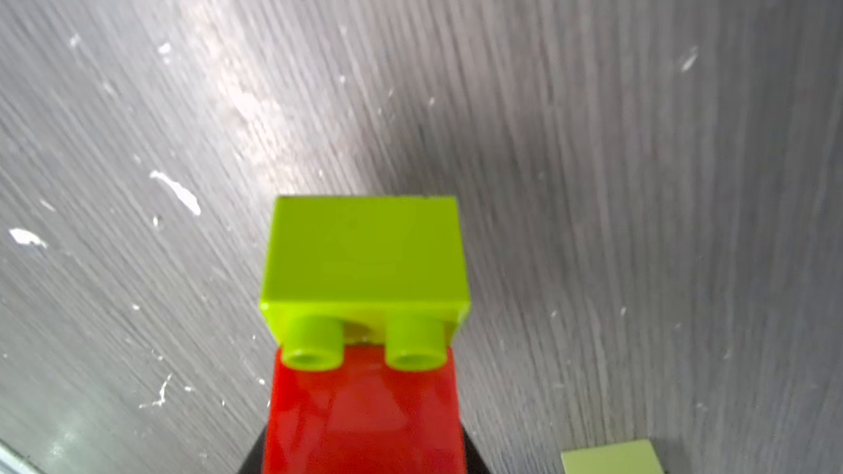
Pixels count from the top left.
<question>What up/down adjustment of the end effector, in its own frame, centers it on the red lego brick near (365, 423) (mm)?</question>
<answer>27 mm up</answer>
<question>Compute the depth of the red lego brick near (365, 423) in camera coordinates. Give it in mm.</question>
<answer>67 mm</answer>
